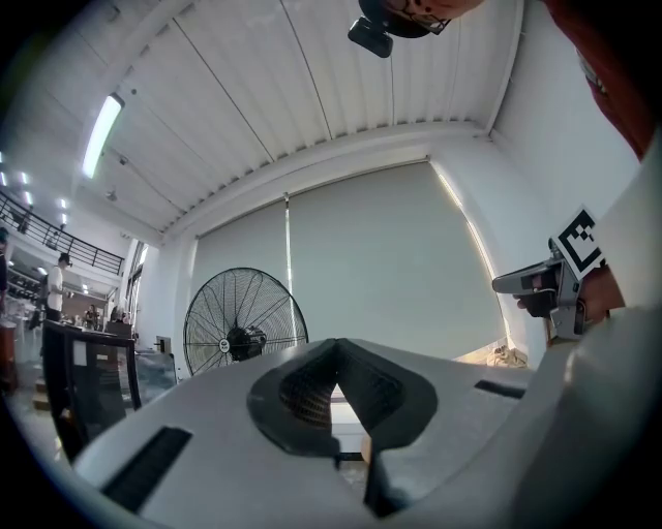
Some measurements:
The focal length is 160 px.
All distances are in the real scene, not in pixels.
The direct distance between the spot at pixel (441, 180) and the spot at pixel (312, 299) works out to 1.79 metres.
Of the spot at pixel (429, 166) and the spot at pixel (474, 314), nearest the camera position is the spot at pixel (474, 314).
For the spot at pixel (262, 265) versus the spot at pixel (447, 345), the deeper object is the spot at pixel (262, 265).
Going straight from the spot at pixel (429, 166) to the spot at pixel (360, 197) covers 0.93 metres.
Looking through the camera, the spot at pixel (312, 299) is about 1.32 metres away.
From where the picture was taken, the spot at pixel (360, 197) is about 1.54 metres away.
